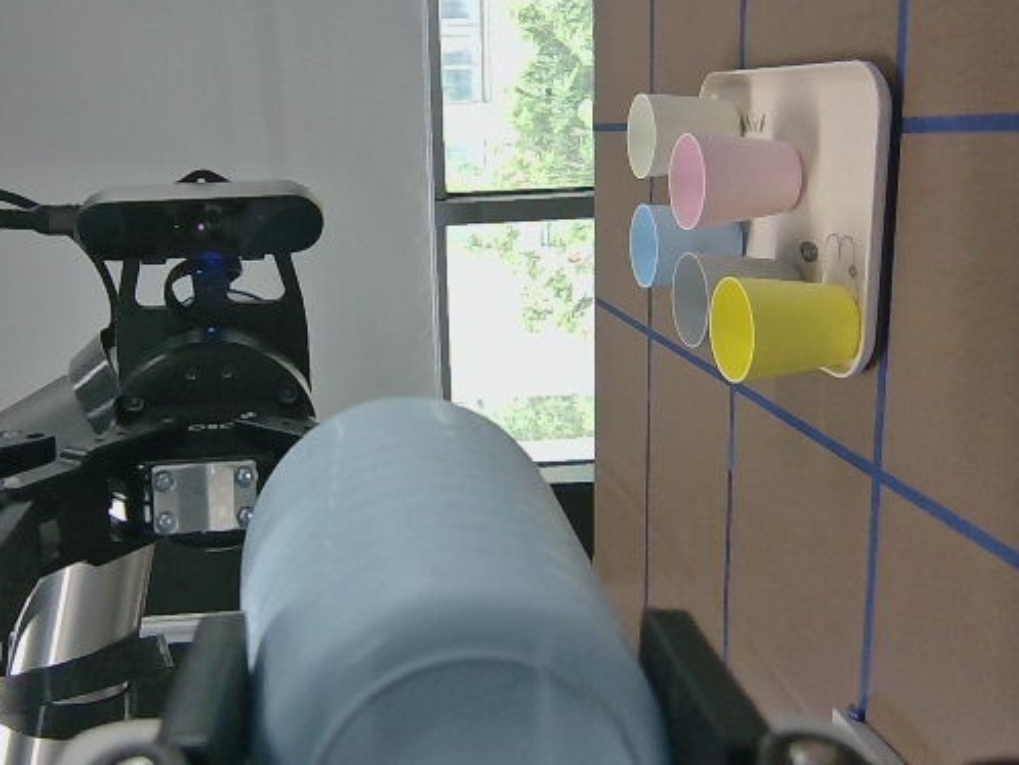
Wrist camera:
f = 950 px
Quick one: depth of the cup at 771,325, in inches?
25.5
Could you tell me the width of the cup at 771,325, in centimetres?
6.5
